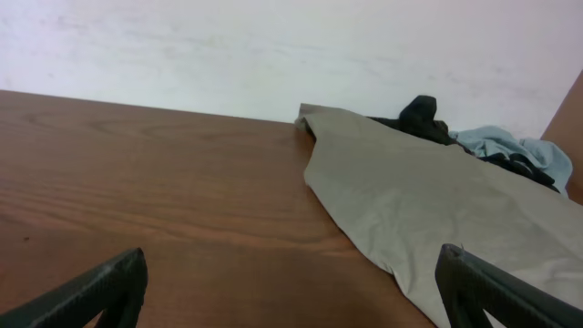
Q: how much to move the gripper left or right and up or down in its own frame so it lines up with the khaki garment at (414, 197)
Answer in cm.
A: 15.5 cm right, 12.2 cm down.
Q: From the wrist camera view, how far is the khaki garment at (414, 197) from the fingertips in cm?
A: 31.7 cm.
